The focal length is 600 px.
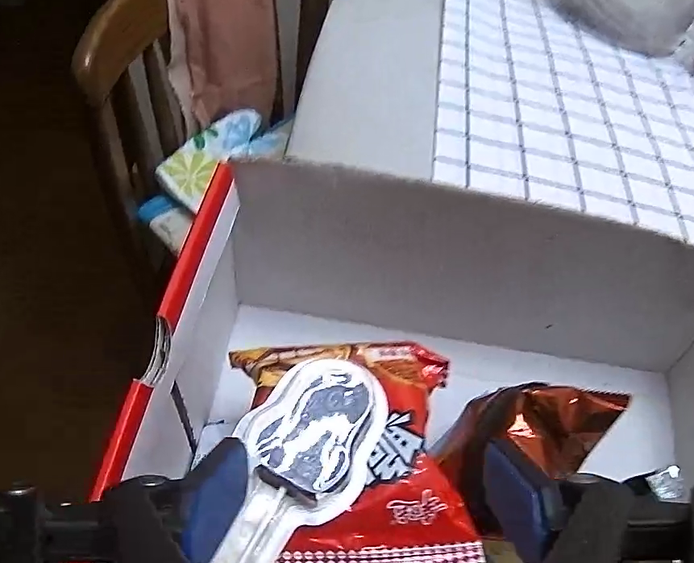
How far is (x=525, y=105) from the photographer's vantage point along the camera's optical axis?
522mm

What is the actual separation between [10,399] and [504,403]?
1103mm

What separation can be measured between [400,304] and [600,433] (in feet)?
0.433

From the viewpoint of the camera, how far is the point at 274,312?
0.349 meters

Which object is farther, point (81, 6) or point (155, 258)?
point (81, 6)

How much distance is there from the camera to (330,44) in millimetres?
560

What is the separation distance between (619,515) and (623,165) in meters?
0.469

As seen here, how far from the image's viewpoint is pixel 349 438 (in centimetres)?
22.4

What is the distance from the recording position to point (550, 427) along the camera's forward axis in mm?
244

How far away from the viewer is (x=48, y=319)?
1177 mm

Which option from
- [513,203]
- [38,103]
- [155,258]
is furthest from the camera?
[38,103]

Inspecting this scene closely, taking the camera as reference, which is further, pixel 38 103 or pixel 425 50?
pixel 38 103

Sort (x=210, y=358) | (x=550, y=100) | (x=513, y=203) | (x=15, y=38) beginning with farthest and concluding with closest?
(x=15, y=38) > (x=550, y=100) > (x=210, y=358) > (x=513, y=203)

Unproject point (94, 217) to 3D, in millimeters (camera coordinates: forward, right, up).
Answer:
(1376, -615, 160)

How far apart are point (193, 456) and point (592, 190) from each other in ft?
1.185

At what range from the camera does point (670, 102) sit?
0.573m

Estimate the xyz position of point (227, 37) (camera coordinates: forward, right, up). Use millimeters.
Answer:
(705, -151, 307)

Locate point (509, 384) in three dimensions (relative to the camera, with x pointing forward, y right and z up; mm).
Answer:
(332, 92, -59)

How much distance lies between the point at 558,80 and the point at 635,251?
0.352 metres

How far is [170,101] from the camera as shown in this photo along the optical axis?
678 mm

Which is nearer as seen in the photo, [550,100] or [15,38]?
[550,100]

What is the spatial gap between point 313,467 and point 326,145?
0.296m

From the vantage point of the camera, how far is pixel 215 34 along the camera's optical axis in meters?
0.691
